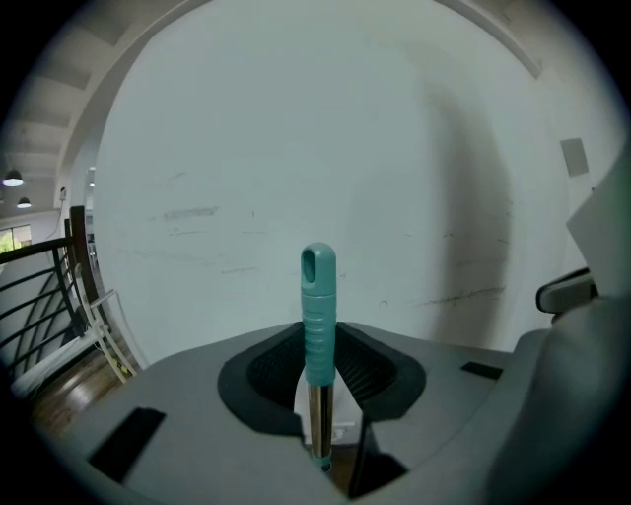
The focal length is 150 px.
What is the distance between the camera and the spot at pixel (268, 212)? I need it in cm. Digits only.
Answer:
19.9
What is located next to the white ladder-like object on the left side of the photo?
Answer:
A dark railing is next to the white ladder-like object.
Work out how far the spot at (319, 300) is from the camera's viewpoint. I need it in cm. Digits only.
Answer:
9.2
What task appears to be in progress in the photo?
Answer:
A long tool with a teal handle appears to be being held or moved in front of a white wall.
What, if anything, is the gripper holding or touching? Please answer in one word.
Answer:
Handle
